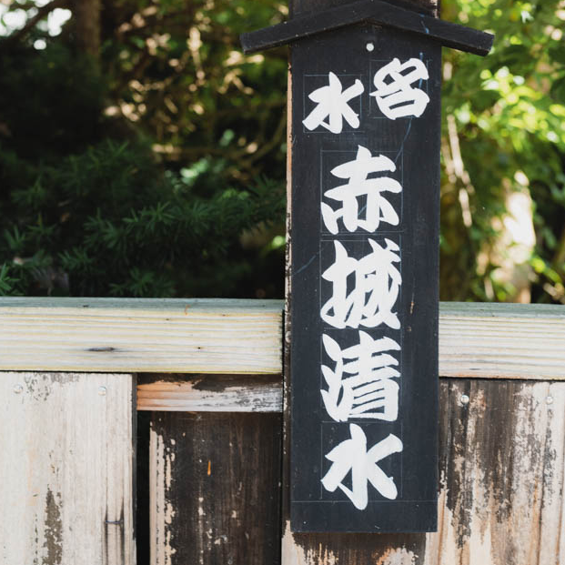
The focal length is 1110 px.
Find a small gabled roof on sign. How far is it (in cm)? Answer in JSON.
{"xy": [368, 15], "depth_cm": 84.4}
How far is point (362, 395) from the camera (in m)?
0.854
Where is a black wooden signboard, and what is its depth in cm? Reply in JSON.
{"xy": [365, 263], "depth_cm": 85.4}
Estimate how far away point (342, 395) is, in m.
0.855
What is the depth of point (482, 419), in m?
0.898
